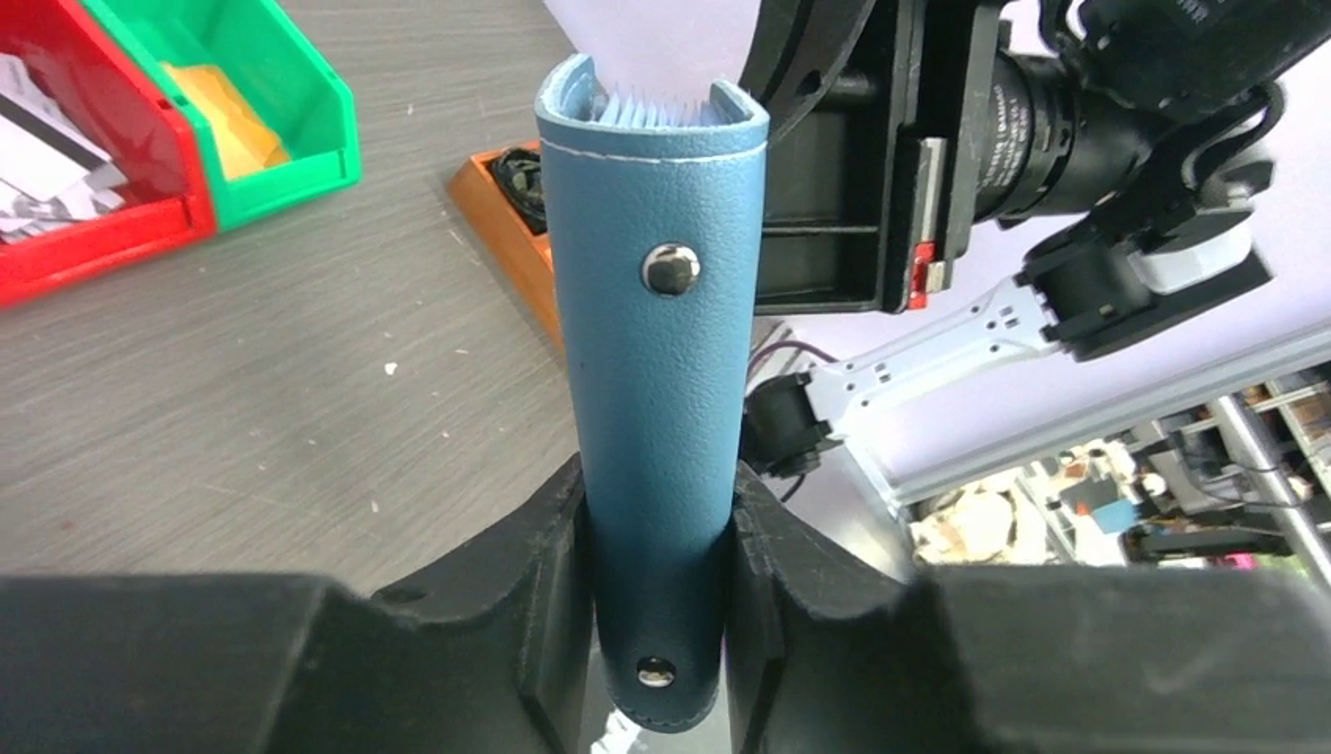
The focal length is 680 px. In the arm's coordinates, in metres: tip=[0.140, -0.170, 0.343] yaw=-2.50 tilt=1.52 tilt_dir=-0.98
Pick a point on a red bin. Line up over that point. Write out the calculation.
Red bin: pixel (113, 102)
Spot straight below the gripper: (235, 693)
Offset right in the image ≈ -0.175 m
Offset up in the image ≈ 0.282 m
Image right, in the arm's axes = (cos(yaw), sin(yaw)) = (cos(-2.50), sin(-2.50)) = (-0.801, -0.598)
Image up, in the arm's axes = (-sin(yaw), cos(yaw)) = (0.598, -0.801)
Move = offset right · image right + offset up · image up = -0.175 · (-0.801, -0.598) + 0.282 · (0.598, -0.801) = (0.309, -0.121) m
Goal = tip + move = (0.140, -0.170) + (0.309, -0.121) = (0.449, -0.291) m
Length of the move = √(0.309² + (-0.121)²) = 0.332 m
Lined up to begin with (within 0.02 m)? 0.332 ≥ 0.02, so no
